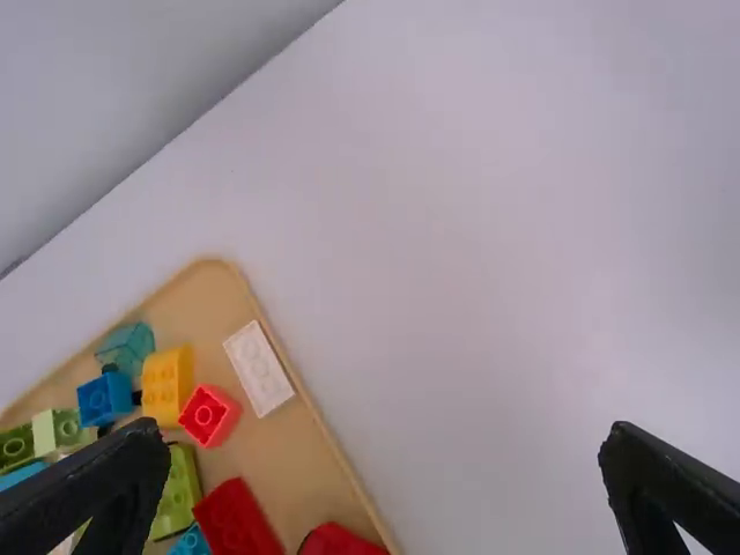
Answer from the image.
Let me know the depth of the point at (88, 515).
approx. 7.1 cm
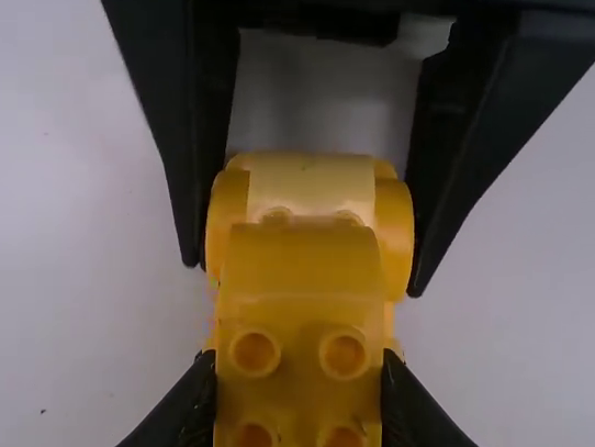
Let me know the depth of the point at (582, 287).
approx. 14.4 cm
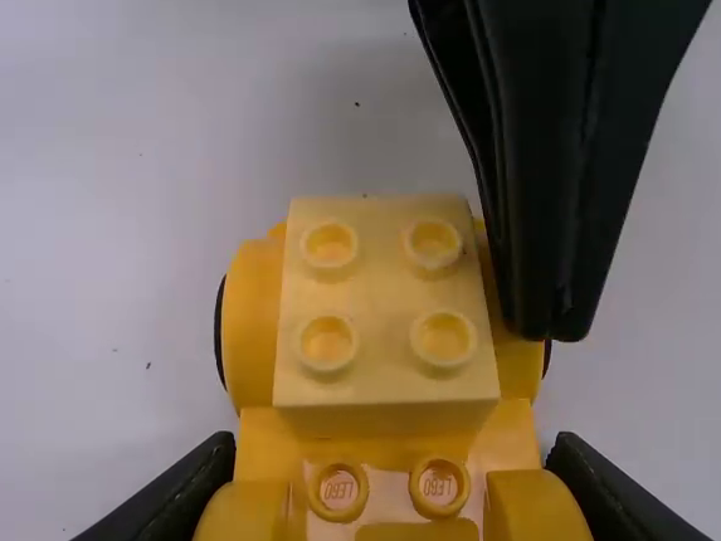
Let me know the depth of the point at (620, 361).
approx. 10.8 cm
